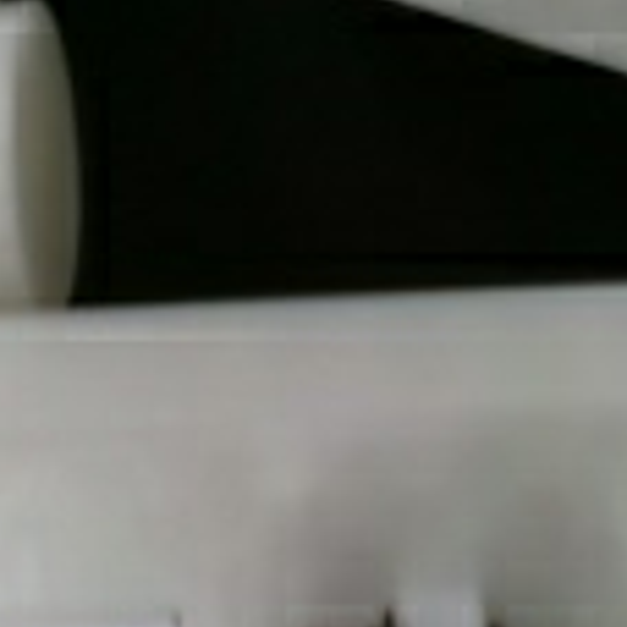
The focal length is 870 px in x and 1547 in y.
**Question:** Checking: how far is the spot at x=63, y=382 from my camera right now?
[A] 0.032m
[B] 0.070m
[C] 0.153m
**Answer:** [B]

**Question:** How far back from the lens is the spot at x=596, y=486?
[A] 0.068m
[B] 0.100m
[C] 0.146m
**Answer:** [A]

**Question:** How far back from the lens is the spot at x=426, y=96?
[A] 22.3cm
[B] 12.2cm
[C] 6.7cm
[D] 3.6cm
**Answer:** [B]

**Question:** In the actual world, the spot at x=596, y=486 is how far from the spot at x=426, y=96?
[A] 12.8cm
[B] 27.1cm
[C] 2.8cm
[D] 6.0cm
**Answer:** [D]

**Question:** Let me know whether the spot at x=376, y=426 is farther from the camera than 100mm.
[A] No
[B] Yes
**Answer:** [A]

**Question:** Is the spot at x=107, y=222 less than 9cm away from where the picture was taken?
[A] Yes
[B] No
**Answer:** [B]

